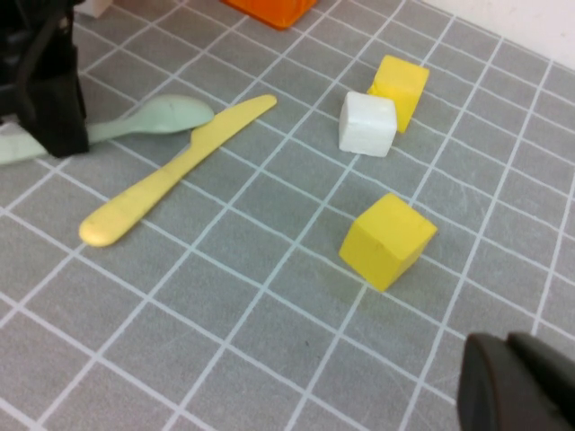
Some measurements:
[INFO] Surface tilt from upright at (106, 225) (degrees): 80
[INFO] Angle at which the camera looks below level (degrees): 51
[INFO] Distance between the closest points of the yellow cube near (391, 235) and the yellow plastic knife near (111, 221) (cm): 10.5
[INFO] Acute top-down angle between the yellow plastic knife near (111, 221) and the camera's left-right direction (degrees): 58
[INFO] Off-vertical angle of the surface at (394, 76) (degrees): 85
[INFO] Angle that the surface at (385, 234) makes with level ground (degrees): 2
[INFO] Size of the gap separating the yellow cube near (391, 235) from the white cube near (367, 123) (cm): 6.7
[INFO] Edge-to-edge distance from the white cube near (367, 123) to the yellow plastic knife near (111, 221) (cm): 5.0
